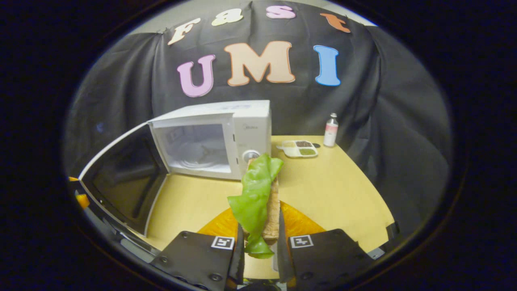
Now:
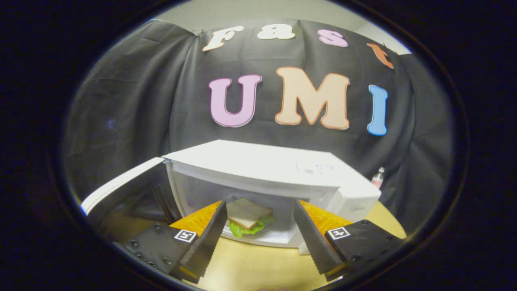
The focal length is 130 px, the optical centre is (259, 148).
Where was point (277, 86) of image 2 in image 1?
[227, 59]
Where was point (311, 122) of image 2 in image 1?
[258, 80]
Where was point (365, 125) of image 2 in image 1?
[313, 77]
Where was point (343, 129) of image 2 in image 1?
[289, 82]
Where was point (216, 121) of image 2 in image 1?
[187, 94]
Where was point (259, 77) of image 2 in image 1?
[213, 56]
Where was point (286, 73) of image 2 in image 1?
[232, 48]
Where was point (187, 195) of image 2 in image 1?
[166, 146]
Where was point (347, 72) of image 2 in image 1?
[291, 38]
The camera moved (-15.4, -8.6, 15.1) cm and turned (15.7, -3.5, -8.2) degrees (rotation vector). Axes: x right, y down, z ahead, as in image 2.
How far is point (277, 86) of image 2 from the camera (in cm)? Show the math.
Match in image 1: (227, 59)
Lens distortion: too large to triangulate
Depth: about 53.7 cm
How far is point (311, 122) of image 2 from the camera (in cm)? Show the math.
Match in image 1: (258, 80)
Lens distortion: too large to triangulate
Depth: about 53.7 cm
